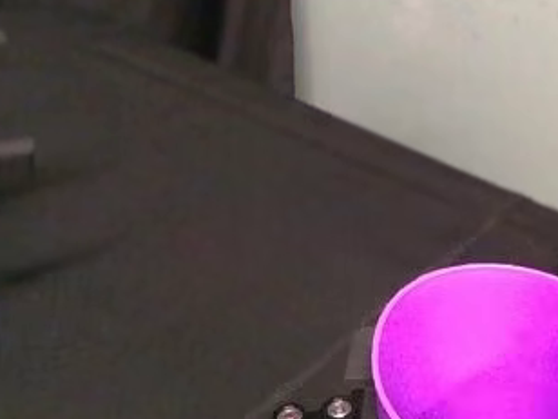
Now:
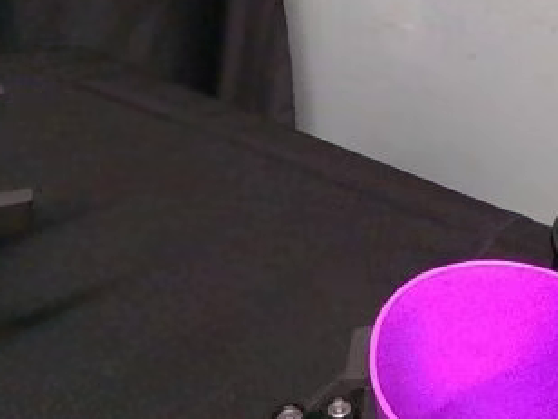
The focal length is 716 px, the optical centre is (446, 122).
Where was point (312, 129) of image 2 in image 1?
[311, 99]
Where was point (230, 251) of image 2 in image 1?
[230, 217]
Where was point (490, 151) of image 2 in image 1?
[489, 133]
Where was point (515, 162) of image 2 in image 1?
[514, 145]
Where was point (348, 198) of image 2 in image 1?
[350, 170]
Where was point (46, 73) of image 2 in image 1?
[44, 30]
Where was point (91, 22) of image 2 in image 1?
out of view
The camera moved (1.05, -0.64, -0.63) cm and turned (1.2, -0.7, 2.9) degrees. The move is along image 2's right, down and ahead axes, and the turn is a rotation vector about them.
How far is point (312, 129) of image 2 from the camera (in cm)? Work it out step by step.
Match in image 1: (311, 99)
Lens distortion: small
Without the rotation = (311, 99) rotated by (-1.2, 0.7, -2.9) degrees = (319, 121)
Shift in y = 121 - 129 = -8 px, too small to triangulate
Estimated depth: about 107.4 cm
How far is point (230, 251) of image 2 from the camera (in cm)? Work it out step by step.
Match in image 1: (230, 217)
Lens distortion: small
Without the rotation = (230, 217) rotated by (-1.2, 0.7, -2.9) degrees = (244, 243)
Shift in x = 244 - 230 = 14 px
Pixels from centre = 244 - 446 = -202 px
Depth = (focal length * move right - pixels from centre * move ahead) / shift = (716 * 1.05 - (-202) * (-0.63)) / 14 = (751.8 - 127.26) / 14 = 624.54 / 14 = 44.6 cm
